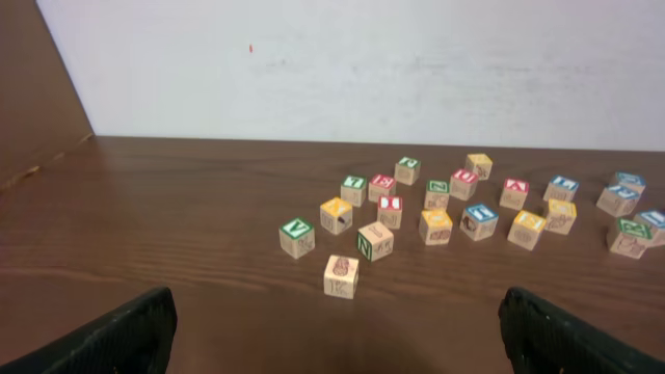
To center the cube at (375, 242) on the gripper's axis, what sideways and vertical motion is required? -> 4.4cm right and 14.4cm down.
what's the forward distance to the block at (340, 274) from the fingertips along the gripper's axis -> 18.9cm.
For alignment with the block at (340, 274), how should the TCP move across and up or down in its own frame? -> 0.6cm right and 15.1cm down.
